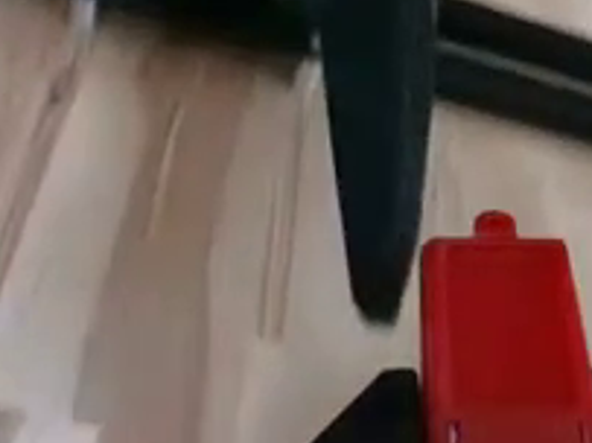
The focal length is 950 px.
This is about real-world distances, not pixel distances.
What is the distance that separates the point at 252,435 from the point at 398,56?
0.233 m

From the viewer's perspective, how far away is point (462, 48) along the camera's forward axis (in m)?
0.496

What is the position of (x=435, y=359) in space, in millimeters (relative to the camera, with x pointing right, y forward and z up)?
(14, 95, -14)

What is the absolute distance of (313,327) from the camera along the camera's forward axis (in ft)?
1.187

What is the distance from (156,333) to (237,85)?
0.148m

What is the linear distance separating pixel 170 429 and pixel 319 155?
0.516ft

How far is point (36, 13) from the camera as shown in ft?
1.457

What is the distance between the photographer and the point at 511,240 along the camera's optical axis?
0.351 feet

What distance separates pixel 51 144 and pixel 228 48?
0.110 metres

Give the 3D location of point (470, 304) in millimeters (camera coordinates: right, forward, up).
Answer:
(19, 100, -9)

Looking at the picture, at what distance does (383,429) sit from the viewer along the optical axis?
87 millimetres

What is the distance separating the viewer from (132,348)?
0.336m

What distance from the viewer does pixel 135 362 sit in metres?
0.333

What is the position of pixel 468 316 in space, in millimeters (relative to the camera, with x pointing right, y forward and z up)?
(19, 99, -10)

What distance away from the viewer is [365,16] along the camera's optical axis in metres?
0.113

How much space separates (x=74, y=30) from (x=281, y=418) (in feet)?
0.694

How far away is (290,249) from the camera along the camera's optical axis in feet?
1.268
